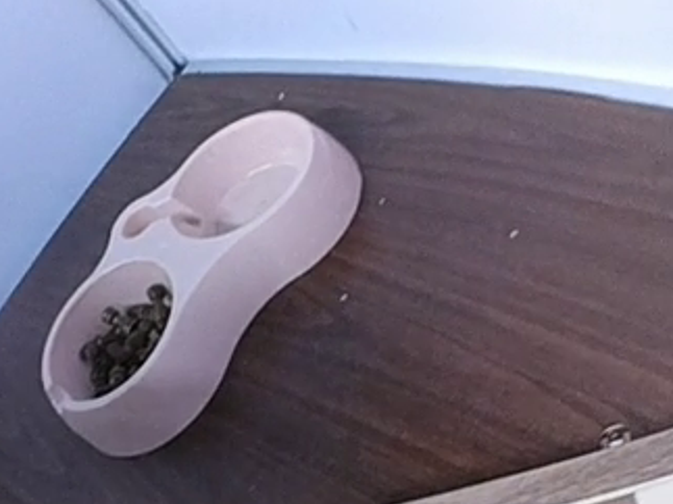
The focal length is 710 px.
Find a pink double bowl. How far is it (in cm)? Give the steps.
Location: (251, 186)
Edge pixels: (69, 426), (311, 124)
Apparent size = √((311 − 69)² + (426 − 124)²) = 387 px
Actual size ≈ 28.7 cm
Distance = focal length × actual size ÷ apparent size = 710 × 28.7 ÷ 387 = 52.7 cm
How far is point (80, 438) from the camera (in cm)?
55.4
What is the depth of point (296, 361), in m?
0.475
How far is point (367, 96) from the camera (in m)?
0.580
